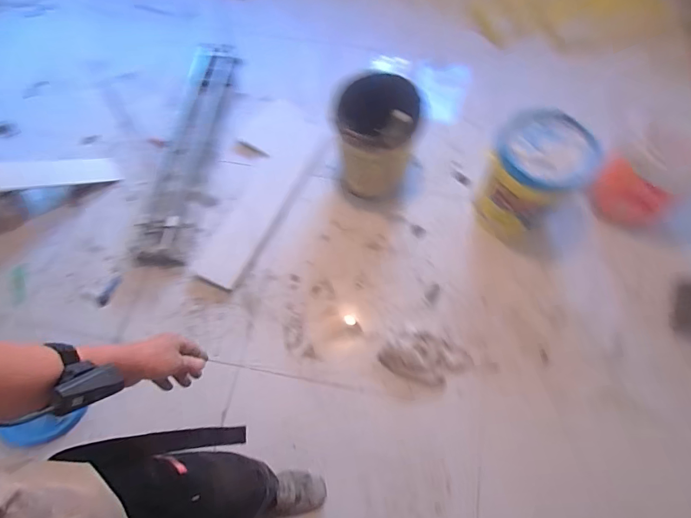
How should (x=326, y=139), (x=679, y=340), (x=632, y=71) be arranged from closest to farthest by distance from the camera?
(x=679, y=340) < (x=326, y=139) < (x=632, y=71)

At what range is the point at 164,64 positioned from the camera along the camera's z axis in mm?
1640

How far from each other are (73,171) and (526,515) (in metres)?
1.764

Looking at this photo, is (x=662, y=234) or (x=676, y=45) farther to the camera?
(x=676, y=45)

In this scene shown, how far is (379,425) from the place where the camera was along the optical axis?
3.819 feet

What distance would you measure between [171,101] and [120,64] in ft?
0.981

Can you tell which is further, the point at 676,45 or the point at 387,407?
the point at 676,45

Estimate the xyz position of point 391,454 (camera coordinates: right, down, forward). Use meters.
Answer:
(0.132, 0.561, 1.127)

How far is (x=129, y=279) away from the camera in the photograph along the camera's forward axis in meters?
1.314

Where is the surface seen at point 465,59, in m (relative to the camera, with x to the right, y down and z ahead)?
(0.633, -1.050, 2.064)

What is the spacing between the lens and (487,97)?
2.129 meters

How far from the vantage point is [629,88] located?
181.1 cm

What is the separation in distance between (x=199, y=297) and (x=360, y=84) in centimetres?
86.7

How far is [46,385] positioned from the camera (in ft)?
1.347

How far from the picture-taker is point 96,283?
4.252 feet

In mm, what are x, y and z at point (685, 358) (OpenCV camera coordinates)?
(966, 282, 1105)

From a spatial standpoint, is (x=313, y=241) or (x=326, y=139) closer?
(x=313, y=241)

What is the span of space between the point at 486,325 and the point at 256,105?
1.212 metres

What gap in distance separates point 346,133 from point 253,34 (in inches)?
33.10

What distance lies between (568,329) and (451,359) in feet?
1.277

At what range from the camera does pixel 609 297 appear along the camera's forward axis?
121.3 cm

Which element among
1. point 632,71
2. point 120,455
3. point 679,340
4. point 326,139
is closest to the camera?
point 120,455

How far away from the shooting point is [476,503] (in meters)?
1.032
